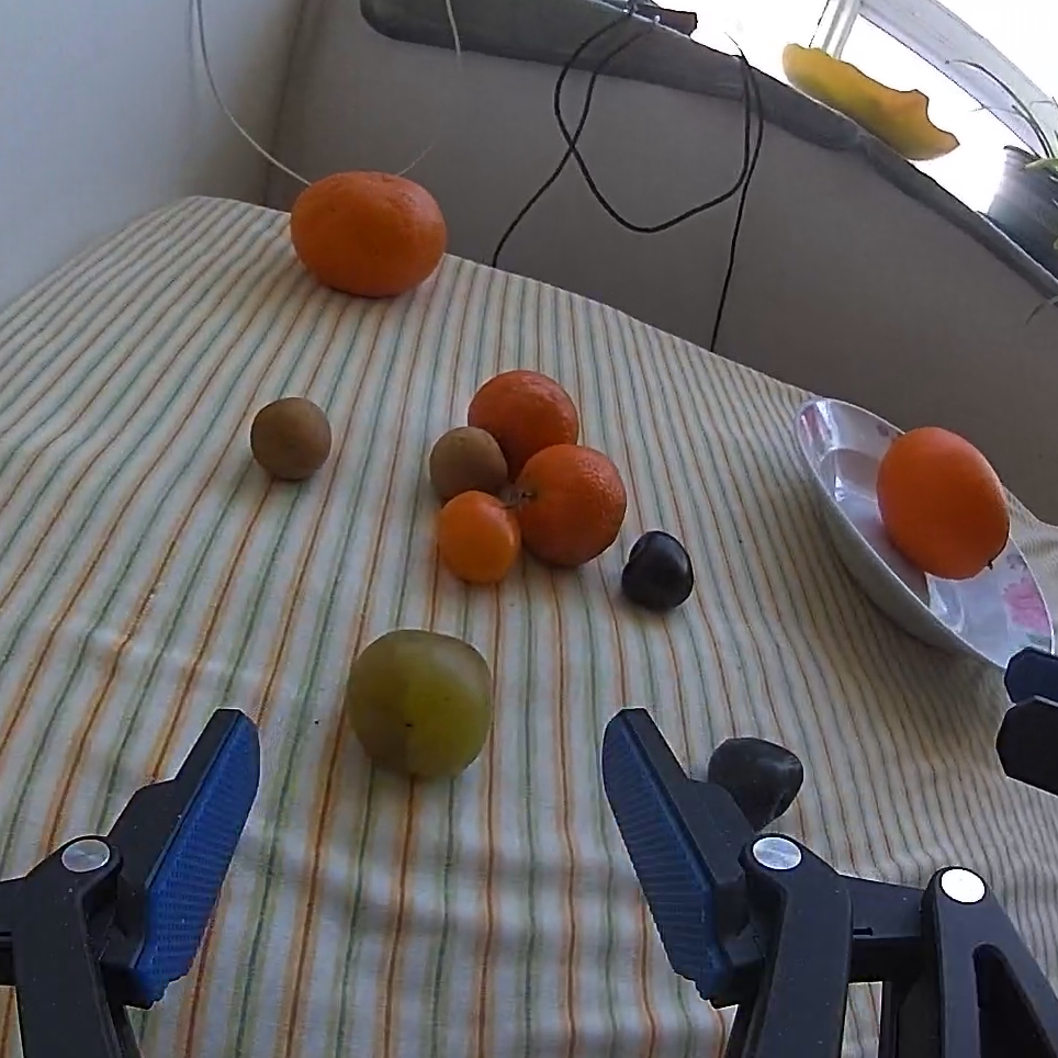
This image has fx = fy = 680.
From where the camera sits, is the plate at 846,465 farther or closer than the green plum?
Farther.

Vertically in the image, from the plate at 846,465 to the green plum: up or down?
Down.

Would you say the plate at 846,465 is farther from the viewer than the striped cloth at 7,586, or closer to the viewer?
Farther.

The green plum doesn't move. Which way, right or left, does the striped cloth at 7,586 need to travel in the image to reach it?
Right.

